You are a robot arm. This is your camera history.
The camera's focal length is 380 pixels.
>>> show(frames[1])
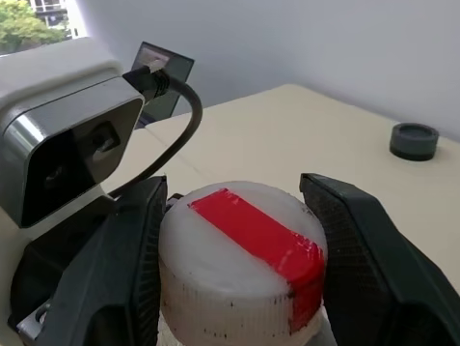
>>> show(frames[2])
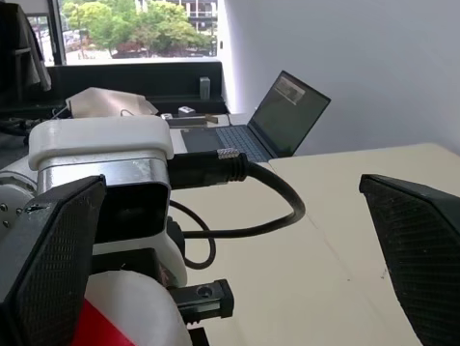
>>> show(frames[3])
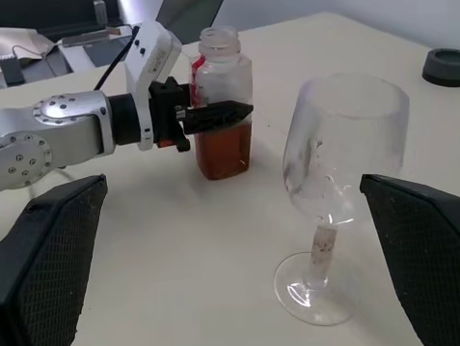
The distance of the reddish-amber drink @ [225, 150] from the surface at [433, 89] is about 358 millimetres.
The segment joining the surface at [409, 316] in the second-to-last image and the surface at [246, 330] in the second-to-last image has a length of 339 millimetres.
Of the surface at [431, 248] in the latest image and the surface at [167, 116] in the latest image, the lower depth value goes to the surface at [431, 248] in the latest image.
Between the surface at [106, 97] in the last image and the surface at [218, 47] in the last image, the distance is 112 millimetres.
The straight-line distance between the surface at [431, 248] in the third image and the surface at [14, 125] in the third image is 300 millimetres.
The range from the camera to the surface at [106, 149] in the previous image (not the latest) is 117 millimetres.
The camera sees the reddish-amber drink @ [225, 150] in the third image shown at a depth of 390 millimetres.
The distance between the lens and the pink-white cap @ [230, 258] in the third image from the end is 79 millimetres.
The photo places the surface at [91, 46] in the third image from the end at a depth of 113 millimetres.
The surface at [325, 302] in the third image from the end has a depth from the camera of 85 millimetres.
